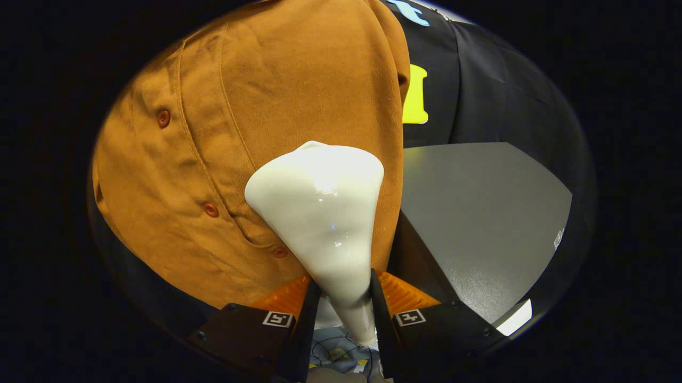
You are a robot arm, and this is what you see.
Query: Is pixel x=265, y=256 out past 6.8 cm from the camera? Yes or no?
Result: Yes
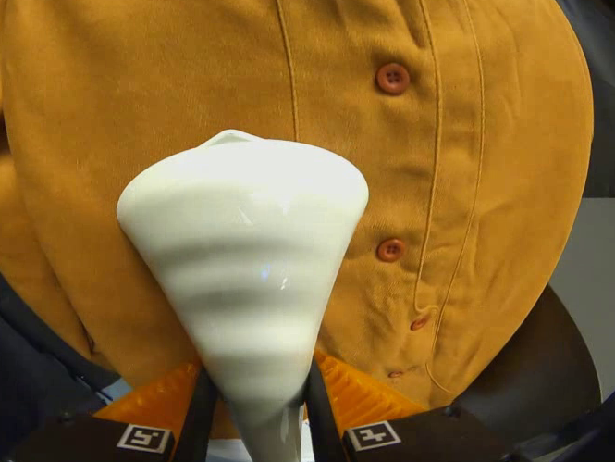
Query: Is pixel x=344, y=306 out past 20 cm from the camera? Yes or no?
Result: No
